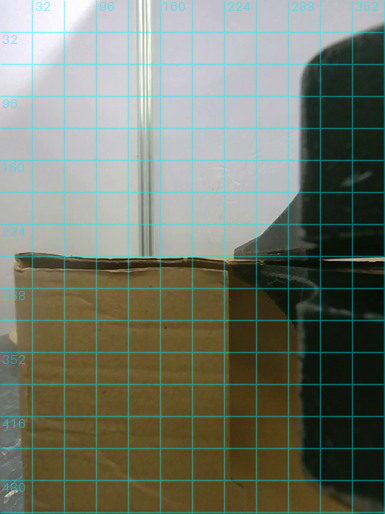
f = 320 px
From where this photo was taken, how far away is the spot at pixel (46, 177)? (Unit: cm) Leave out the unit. 62.1
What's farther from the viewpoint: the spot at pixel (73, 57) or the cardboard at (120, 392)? spot at pixel (73, 57)
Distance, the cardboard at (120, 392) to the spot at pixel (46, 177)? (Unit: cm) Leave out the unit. 60.6
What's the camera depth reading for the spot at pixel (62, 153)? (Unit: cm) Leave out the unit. 64.7
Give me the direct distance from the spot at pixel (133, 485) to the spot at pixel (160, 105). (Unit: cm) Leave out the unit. 82.1
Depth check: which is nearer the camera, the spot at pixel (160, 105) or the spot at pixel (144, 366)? spot at pixel (144, 366)
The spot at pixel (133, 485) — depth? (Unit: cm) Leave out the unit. 11.8
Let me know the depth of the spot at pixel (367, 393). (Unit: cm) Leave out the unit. 3.0
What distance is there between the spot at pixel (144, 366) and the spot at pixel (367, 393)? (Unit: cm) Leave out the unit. 10.0
